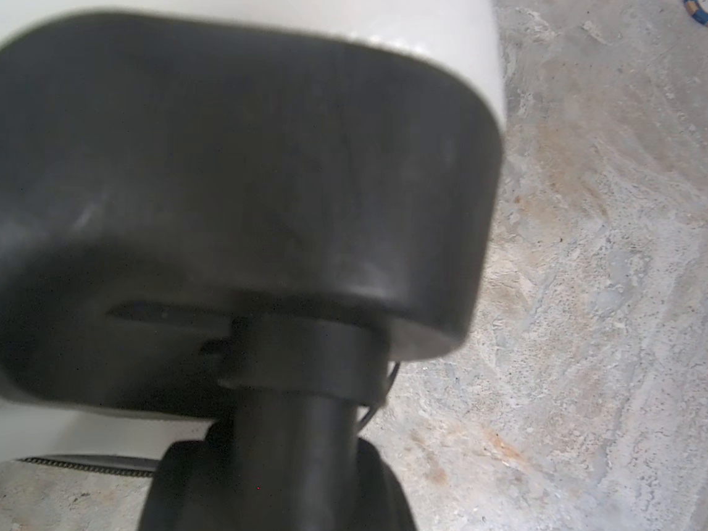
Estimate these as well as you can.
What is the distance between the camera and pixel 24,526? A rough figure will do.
Its depth is about 19 cm.
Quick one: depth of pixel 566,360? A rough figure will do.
Close to 28 cm.
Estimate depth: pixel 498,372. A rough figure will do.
Around 27 cm.
